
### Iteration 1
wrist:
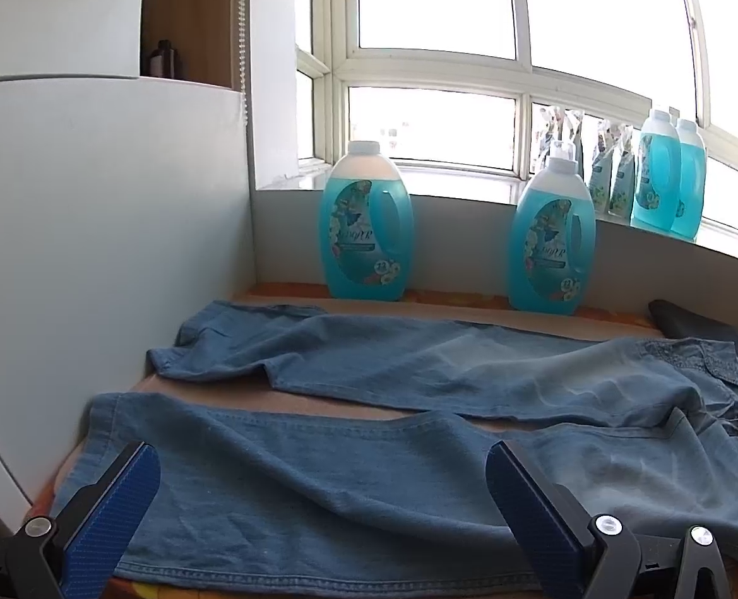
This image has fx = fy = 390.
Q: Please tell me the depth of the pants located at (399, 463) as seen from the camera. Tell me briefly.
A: It's 31.2 centimetres away.
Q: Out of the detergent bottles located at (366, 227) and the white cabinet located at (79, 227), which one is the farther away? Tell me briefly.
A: the detergent bottles
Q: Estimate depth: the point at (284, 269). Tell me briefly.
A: Roughly 76.1 centimetres from the viewpoint.

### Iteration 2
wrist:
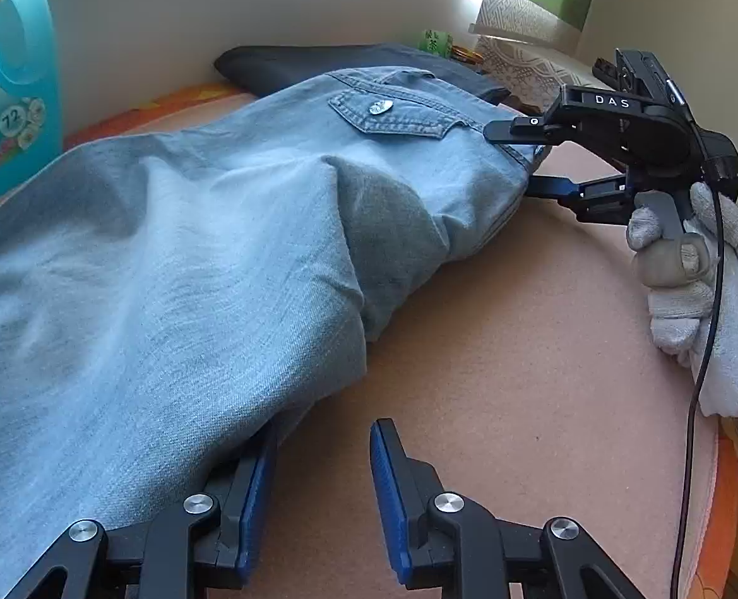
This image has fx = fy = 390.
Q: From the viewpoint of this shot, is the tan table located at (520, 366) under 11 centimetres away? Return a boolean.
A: False
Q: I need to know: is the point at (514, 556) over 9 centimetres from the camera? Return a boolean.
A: False
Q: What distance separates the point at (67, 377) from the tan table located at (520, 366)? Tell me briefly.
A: Best guess: 21.2 centimetres.
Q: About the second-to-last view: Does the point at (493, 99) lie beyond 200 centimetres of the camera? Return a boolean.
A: False
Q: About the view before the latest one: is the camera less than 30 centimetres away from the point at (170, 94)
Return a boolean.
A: False

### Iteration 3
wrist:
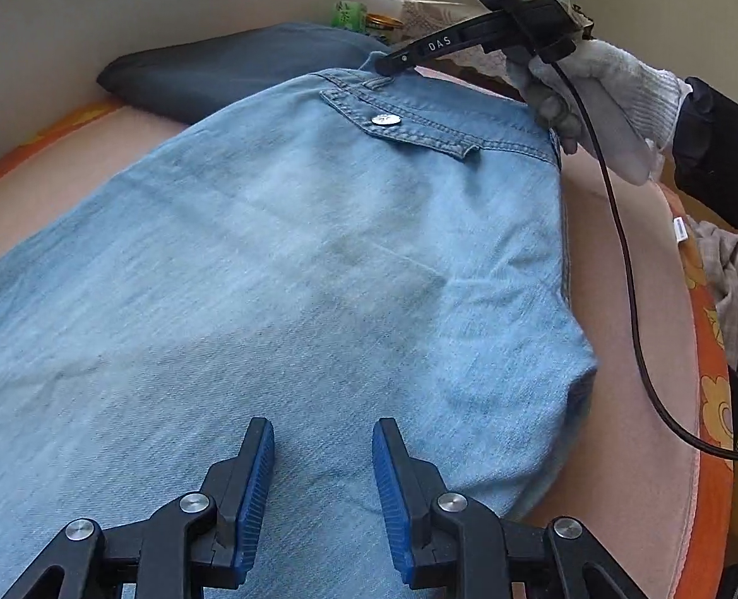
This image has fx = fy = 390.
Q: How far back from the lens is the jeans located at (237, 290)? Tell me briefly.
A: Approximately 14.3 centimetres.
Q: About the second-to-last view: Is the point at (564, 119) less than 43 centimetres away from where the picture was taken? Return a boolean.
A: True
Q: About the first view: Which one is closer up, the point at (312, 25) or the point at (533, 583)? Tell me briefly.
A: The point at (533, 583) sits closer.

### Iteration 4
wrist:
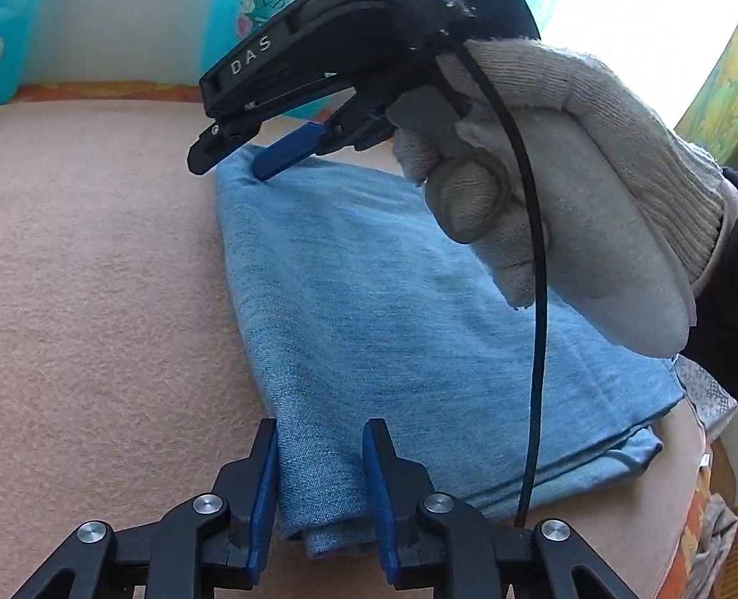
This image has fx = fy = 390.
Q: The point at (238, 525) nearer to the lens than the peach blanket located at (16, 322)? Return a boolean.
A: True
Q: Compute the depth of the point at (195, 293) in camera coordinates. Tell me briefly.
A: The camera is 17.1 centimetres from the point at (195, 293).
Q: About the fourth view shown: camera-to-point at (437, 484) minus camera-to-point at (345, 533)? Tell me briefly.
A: The point at (437, 484) is farther by 4.6 centimetres.
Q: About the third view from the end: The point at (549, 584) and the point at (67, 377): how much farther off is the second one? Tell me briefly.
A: Roughly 6.9 centimetres farther from the camera.
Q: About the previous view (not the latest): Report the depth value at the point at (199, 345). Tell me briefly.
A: The point at (199, 345) sits about 12.7 centimetres away.
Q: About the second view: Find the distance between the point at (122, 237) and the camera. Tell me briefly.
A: It's 18.1 centimetres away.
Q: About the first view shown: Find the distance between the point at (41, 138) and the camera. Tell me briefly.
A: That's 23.2 centimetres.
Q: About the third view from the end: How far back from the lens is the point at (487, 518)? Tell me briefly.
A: 7.0 centimetres.
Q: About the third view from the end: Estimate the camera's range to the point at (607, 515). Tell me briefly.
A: I'd estimate 13.8 centimetres.
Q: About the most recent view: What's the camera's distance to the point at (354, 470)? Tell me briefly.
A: Somewhere near 12.1 centimetres.
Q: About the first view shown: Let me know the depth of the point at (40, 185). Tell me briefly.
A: Around 24.3 centimetres.
